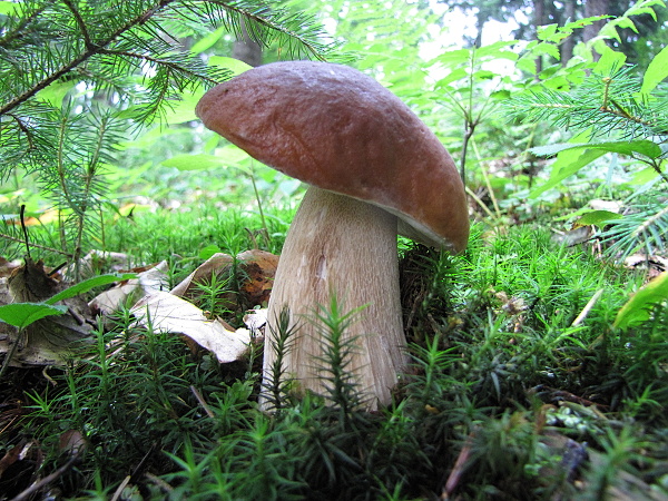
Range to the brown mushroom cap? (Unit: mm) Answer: approximately 179 millimetres
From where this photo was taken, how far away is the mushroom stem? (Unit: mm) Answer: approximately 217 millimetres
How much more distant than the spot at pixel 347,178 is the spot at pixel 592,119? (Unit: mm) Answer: approximately 65 millimetres
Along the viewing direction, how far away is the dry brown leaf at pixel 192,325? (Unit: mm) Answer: approximately 239 millimetres
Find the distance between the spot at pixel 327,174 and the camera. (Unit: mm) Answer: approximately 177 millimetres
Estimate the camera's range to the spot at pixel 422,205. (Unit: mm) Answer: approximately 193 millimetres
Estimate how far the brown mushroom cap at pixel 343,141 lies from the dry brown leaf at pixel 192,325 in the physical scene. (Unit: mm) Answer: approximately 121 millimetres
